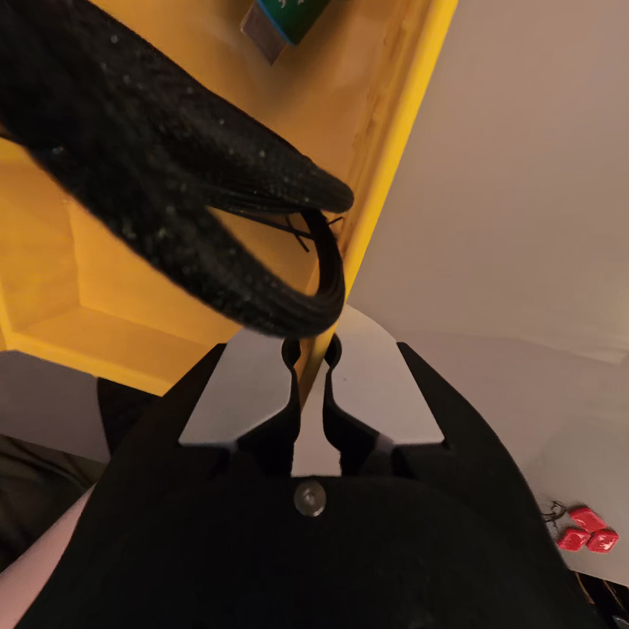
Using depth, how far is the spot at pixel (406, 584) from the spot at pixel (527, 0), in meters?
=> about 0.225 meters
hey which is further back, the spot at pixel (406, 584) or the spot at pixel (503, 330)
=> the spot at pixel (503, 330)
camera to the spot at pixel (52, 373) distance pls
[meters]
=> about 0.268 meters
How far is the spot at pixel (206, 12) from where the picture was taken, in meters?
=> about 0.134 meters
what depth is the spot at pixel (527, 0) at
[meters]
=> about 0.125 meters
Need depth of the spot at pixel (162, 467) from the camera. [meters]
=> about 0.059 meters
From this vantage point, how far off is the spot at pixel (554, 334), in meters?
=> about 0.189 meters
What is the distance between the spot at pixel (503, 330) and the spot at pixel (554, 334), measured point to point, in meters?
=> about 0.035 meters
